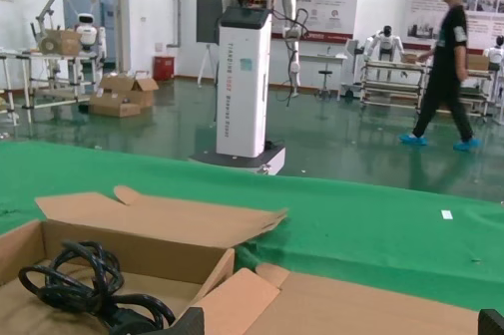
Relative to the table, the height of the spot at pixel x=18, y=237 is 4.3cm.
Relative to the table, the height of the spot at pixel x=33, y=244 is 2.5cm.
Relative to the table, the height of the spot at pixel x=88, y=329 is 0.0cm.
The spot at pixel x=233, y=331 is 2.8cm above the table.
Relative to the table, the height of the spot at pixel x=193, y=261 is 2.5cm.
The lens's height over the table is 27.6cm.
